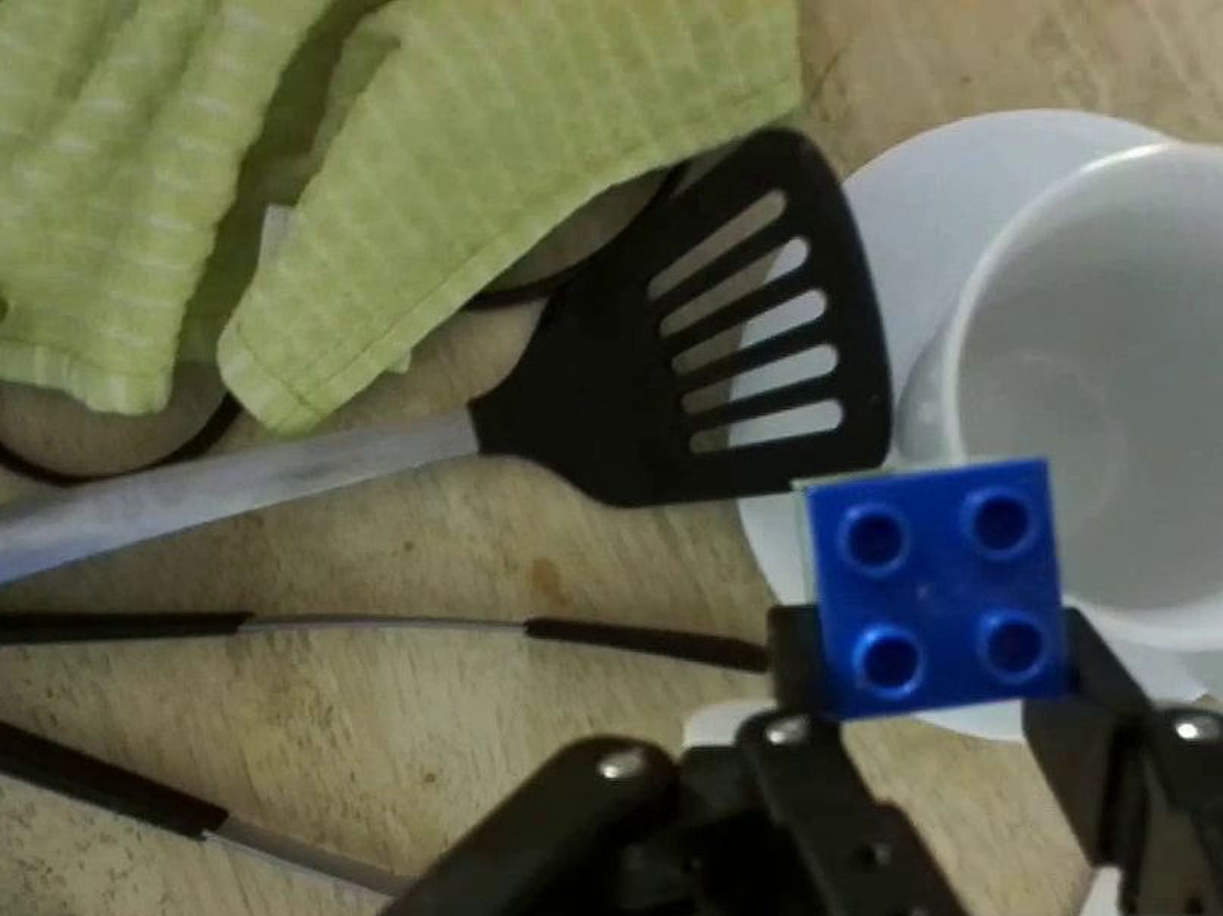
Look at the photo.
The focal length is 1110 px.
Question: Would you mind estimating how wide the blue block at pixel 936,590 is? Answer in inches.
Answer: 1.3in

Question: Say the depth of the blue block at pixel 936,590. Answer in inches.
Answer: 5.9in

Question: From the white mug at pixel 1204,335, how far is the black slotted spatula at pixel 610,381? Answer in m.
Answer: 0.150m

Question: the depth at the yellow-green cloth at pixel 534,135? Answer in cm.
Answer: 28.9cm

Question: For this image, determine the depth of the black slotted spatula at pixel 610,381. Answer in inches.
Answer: 12.0in

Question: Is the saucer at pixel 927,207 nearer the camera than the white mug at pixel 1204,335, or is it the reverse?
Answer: the white mug

